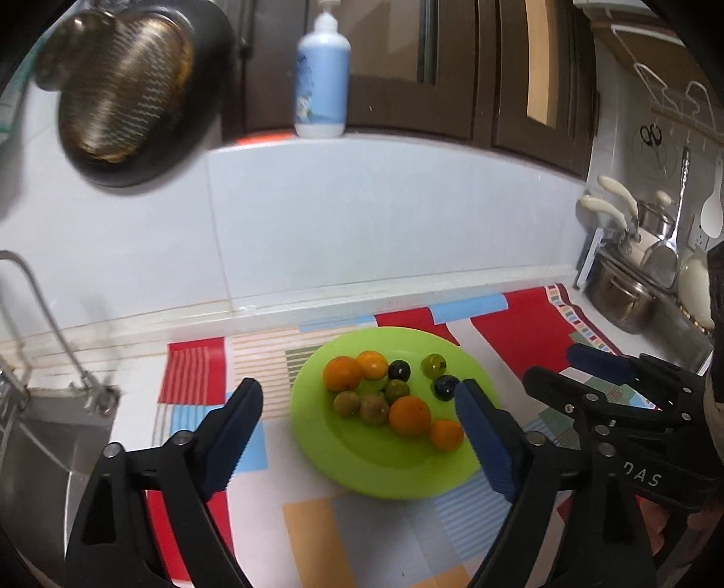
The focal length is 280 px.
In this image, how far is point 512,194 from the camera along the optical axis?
0.35 metres

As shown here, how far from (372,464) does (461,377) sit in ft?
0.48

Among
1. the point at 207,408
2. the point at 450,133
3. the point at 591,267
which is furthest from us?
the point at 591,267

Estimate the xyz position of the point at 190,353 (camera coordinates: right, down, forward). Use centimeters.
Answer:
(-21.7, 6.0, 30.8)

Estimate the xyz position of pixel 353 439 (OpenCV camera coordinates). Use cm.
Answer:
(-0.5, 12.6, 24.3)

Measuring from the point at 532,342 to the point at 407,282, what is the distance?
0.22 m

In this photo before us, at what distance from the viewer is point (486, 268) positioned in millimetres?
428

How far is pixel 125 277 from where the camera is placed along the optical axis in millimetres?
260

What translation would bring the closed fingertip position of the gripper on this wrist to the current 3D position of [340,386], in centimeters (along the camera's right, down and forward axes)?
(-1.9, 4.5, 14.1)

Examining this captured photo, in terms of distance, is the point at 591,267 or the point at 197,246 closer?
the point at 197,246

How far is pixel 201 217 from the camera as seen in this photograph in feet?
0.85

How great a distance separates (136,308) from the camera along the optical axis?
288mm

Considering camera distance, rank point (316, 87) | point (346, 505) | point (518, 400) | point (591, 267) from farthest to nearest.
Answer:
point (591, 267) > point (518, 400) > point (316, 87) > point (346, 505)

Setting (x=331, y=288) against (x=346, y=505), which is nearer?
(x=346, y=505)

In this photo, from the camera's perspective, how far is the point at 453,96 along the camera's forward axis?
30.6cm

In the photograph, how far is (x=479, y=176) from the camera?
1.065 feet

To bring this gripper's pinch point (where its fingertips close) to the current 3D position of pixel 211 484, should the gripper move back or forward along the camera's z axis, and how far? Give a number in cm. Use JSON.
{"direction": "back", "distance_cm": 6.9}

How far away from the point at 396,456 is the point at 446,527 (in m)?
0.09

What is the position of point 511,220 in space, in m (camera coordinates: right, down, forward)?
(0.245, -0.139, 0.384)

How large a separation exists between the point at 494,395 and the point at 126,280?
46.4 cm

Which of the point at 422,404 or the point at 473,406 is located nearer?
the point at 473,406

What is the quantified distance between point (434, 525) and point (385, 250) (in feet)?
1.04

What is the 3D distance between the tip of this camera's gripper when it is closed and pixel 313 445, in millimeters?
136

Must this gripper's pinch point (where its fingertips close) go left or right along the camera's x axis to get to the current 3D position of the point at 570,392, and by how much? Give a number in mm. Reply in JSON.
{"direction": "right", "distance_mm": 105}

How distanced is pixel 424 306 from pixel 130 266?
0.41 m

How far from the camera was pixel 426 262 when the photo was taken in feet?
1.26

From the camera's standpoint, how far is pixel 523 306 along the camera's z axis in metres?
0.43
